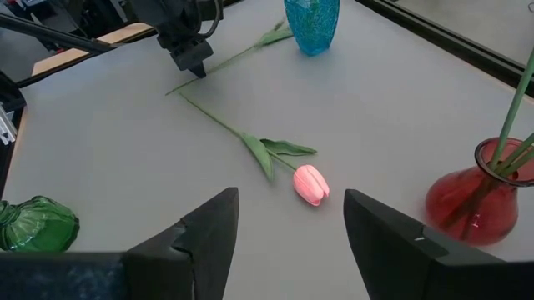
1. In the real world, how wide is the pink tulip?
4.4 centimeters, roughly.
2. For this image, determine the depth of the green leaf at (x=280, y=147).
Maybe 36.3 centimeters.
